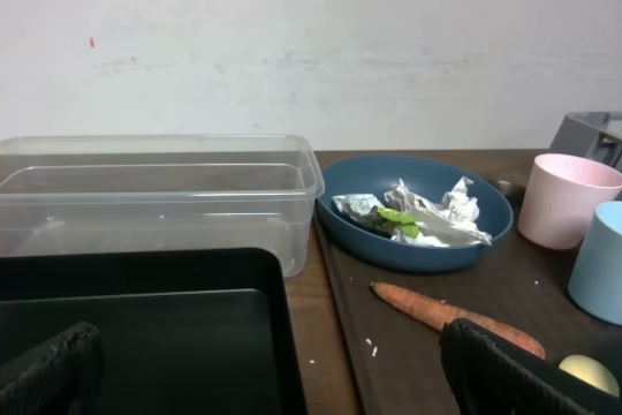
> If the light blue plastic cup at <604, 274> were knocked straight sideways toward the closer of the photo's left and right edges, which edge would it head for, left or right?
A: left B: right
B: right
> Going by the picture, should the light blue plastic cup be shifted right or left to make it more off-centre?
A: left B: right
B: right
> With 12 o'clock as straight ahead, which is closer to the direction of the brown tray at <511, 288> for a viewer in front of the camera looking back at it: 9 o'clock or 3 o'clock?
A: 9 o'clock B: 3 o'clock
A: 9 o'clock
